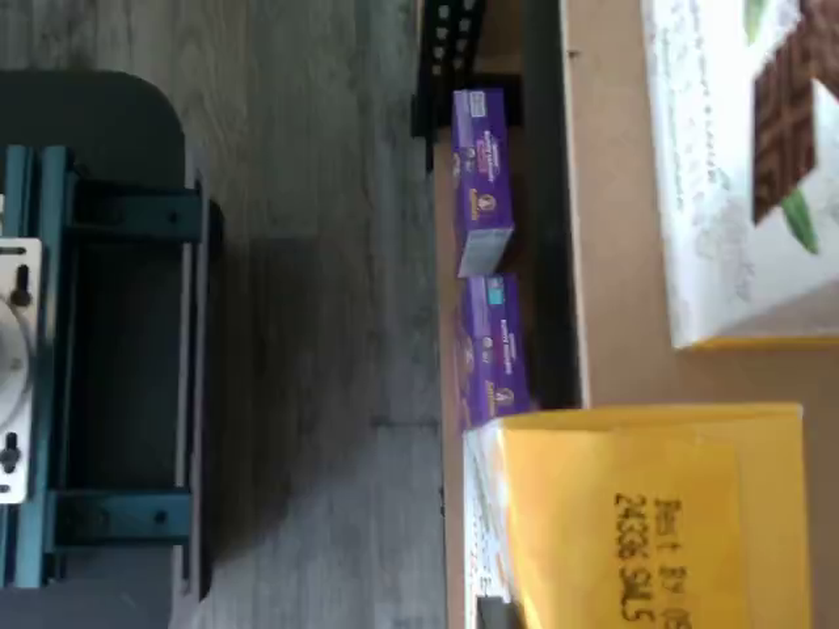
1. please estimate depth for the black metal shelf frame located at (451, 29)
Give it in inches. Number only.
31.4
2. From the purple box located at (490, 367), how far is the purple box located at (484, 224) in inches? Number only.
5.3
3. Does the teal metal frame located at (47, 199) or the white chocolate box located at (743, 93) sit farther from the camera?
teal metal frame
